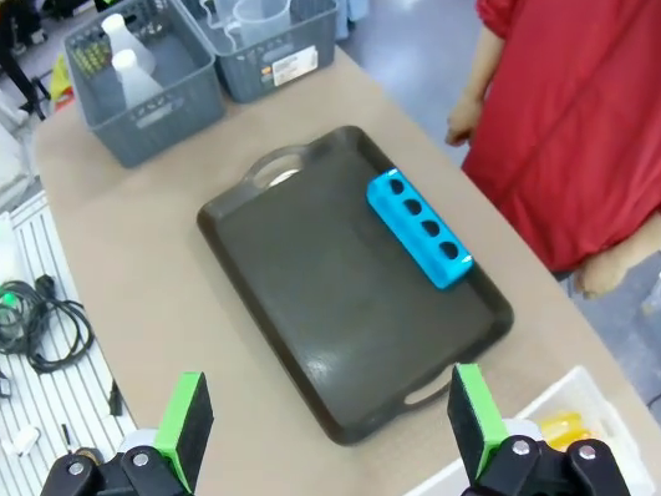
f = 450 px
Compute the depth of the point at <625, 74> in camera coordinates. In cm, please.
Roughly 43.7 cm.
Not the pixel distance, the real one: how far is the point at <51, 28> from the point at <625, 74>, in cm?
Roughly 305.2 cm.
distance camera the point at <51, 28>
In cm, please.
Roughly 226.2 cm.
